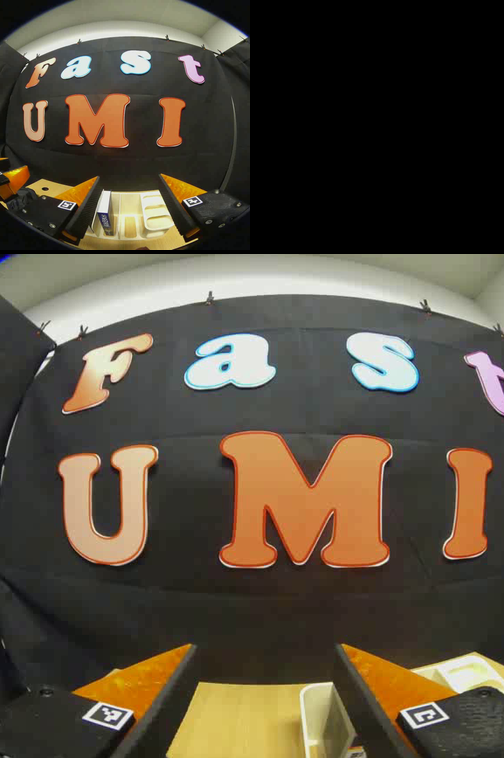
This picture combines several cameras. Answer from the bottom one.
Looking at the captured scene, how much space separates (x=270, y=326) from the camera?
2.122 feet

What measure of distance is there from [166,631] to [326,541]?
46.4 cm

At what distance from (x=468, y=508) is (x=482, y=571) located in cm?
21.3

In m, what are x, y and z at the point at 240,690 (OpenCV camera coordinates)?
(-0.036, 0.547, 0.585)

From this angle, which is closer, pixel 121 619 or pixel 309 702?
pixel 309 702

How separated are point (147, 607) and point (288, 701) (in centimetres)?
44.4

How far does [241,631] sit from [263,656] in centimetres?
10.1

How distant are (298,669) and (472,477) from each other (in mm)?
739

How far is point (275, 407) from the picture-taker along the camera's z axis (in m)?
0.622

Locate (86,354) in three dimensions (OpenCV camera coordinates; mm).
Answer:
(-565, -591, 692)

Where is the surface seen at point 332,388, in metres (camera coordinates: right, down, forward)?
(0.195, -0.333, 0.620)

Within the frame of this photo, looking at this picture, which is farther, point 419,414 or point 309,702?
point 419,414

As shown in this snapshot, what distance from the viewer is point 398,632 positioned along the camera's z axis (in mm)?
567

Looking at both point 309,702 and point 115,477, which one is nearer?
point 309,702

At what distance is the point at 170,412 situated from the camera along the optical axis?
25.01 inches

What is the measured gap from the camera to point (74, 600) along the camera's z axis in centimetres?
63.3

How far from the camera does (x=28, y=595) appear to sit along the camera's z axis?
2.088 ft

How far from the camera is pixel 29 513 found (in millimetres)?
654

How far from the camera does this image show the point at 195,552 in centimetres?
60.9

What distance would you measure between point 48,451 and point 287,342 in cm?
77.0

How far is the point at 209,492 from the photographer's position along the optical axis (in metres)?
0.613
